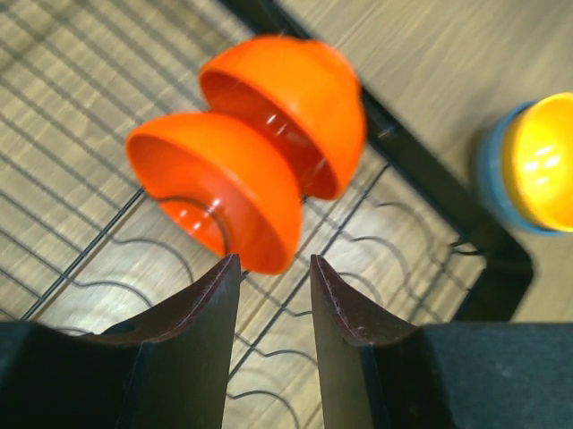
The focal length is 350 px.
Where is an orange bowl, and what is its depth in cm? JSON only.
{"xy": [252, 183], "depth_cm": 16.3}
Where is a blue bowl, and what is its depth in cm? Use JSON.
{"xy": [494, 196], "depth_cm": 28.9}
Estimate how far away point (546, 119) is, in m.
0.299
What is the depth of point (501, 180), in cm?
28.2
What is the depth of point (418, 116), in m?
0.317
